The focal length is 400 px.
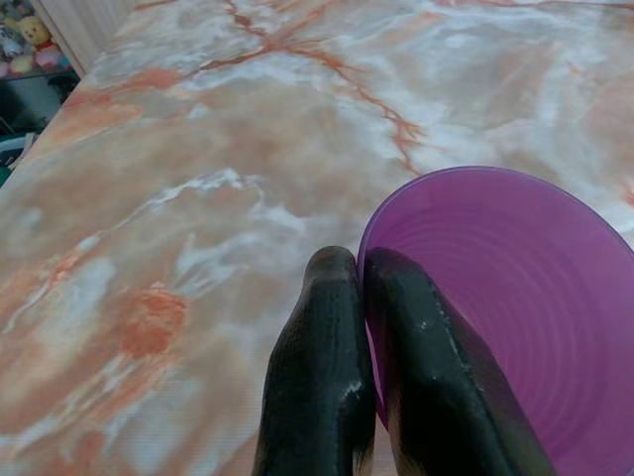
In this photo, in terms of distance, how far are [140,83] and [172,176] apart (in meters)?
0.168

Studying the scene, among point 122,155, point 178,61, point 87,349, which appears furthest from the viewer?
point 178,61

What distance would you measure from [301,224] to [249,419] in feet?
0.361

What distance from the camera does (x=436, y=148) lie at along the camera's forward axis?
26.5 centimetres

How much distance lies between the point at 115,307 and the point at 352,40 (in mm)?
315

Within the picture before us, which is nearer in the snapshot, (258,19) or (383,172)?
(383,172)

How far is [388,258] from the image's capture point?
3.44 inches

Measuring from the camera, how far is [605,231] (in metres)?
0.115

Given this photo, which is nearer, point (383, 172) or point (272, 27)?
point (383, 172)

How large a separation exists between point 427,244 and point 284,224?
0.117 meters

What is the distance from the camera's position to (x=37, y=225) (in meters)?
0.277

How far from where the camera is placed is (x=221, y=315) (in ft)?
0.676

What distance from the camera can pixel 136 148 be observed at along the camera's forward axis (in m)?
0.322

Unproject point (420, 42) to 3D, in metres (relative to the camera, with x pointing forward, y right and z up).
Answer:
(0.364, 0.094, 0.173)

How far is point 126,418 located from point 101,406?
15mm

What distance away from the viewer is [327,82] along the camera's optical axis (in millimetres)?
341

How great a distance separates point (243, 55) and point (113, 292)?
0.278m

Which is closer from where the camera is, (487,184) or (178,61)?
(487,184)

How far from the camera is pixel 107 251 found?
0.818ft

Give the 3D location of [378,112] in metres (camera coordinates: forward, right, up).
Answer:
(0.301, 0.046, 0.091)

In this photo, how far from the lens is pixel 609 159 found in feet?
0.774

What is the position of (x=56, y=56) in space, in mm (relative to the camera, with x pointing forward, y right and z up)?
(1170, -754, 516)

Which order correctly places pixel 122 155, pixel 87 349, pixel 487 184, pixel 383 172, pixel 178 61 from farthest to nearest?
pixel 178 61 > pixel 122 155 > pixel 383 172 > pixel 87 349 > pixel 487 184
